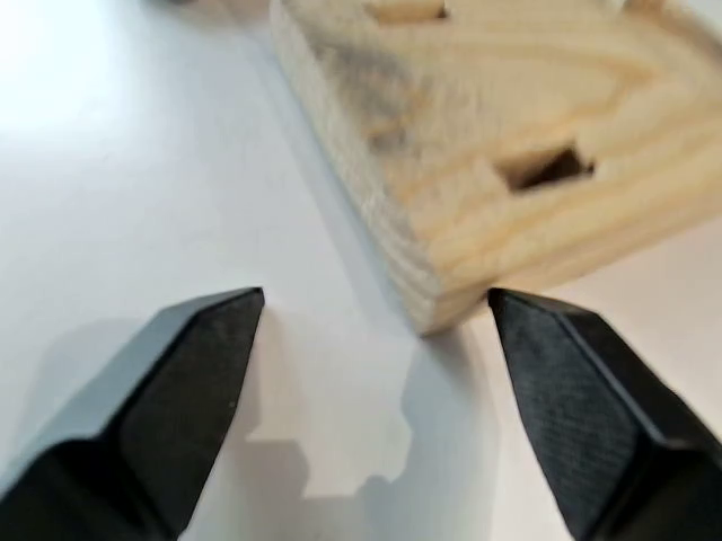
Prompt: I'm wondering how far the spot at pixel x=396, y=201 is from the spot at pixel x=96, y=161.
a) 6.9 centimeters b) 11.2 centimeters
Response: b

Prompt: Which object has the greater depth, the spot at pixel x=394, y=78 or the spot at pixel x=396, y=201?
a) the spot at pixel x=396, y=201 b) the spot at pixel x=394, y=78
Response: b

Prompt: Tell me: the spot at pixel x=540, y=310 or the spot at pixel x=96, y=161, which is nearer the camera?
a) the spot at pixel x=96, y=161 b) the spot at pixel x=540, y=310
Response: b

